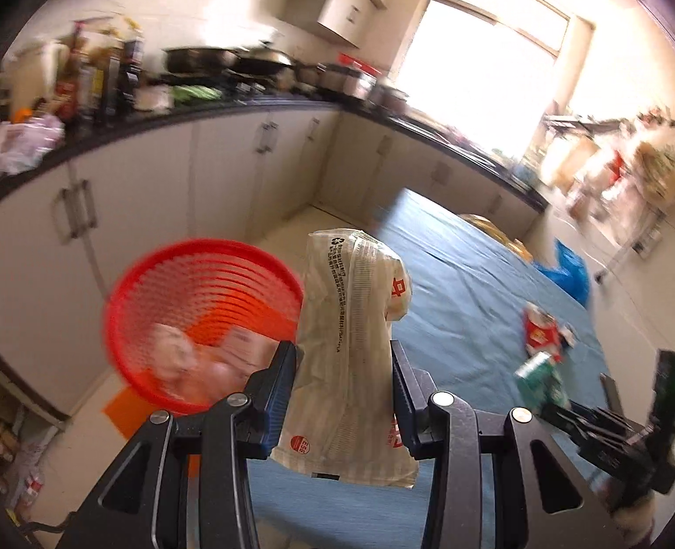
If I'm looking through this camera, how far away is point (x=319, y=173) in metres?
about 1.71m

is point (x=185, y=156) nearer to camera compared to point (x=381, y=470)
no

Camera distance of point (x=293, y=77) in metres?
about 1.34m

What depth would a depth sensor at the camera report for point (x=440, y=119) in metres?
about 1.74m

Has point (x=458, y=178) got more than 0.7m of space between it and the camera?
yes

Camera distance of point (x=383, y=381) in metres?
about 0.10m

